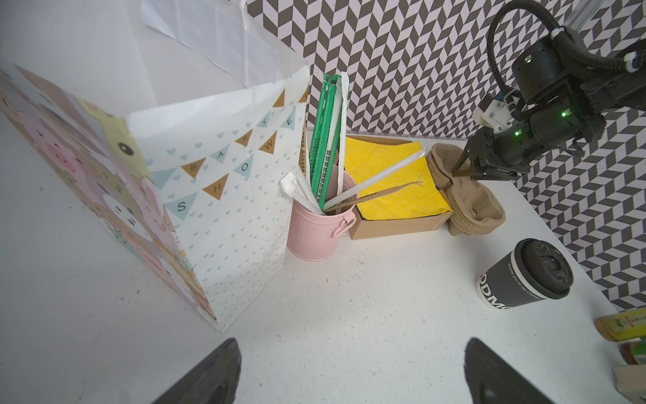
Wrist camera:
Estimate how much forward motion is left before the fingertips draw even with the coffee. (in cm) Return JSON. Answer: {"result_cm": 20.7}
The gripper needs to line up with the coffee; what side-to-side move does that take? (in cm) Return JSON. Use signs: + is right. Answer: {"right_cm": 26.8}
